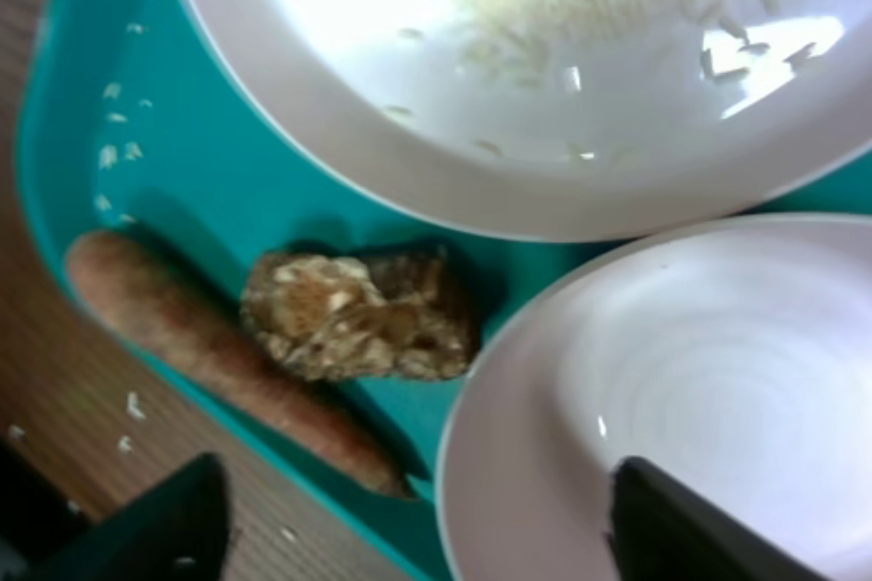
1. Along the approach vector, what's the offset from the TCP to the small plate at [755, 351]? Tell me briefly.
0.042 m or so.
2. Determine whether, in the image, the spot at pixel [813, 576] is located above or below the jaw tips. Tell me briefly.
In the image, the spot at pixel [813, 576] is below the jaw tips.
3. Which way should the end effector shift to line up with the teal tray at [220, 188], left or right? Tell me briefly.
Left for the teal tray at [220, 188].
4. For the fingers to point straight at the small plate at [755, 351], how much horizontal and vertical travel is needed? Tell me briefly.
Correction is 0.078 m right and 0.000 m up.
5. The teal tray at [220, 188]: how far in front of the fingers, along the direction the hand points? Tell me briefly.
0.097 m from the fingertips.
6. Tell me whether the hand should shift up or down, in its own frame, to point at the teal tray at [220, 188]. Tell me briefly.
It's up.
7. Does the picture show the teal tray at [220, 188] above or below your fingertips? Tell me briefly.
In the picture, the teal tray at [220, 188] is above the fingertips.
